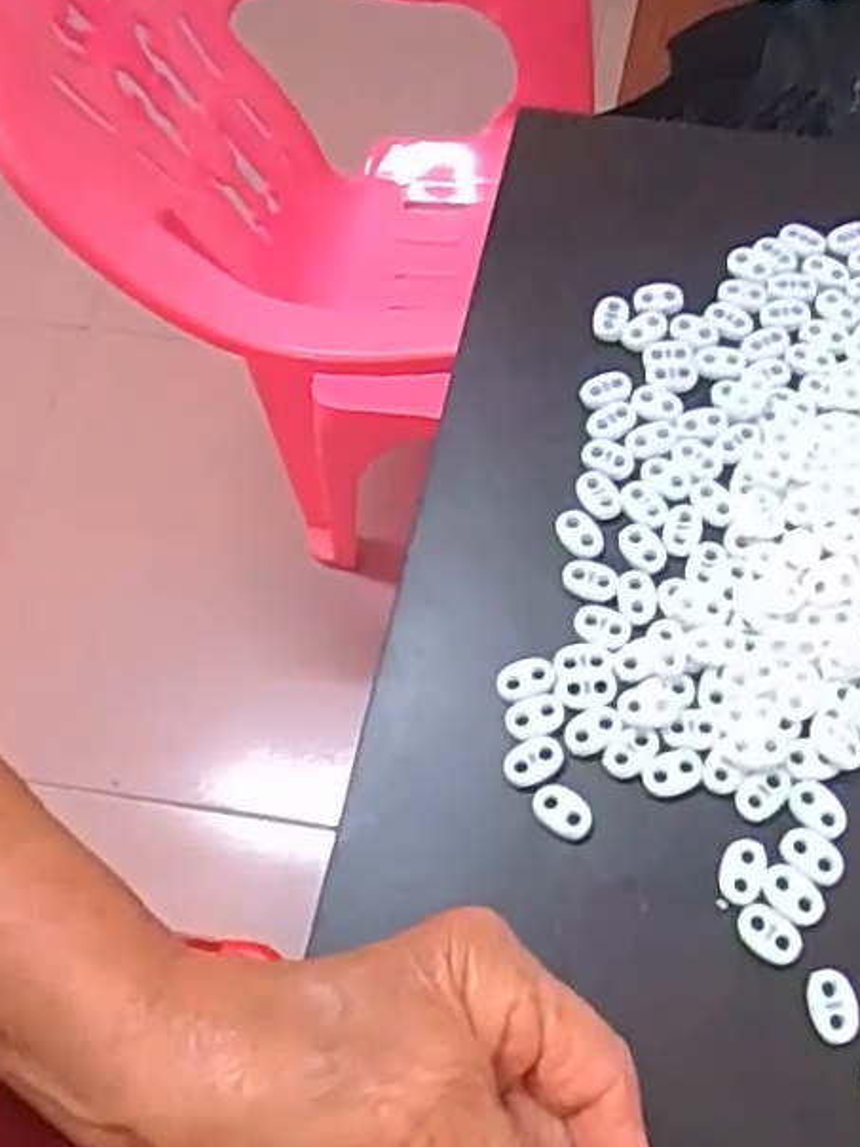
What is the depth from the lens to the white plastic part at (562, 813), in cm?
38.7
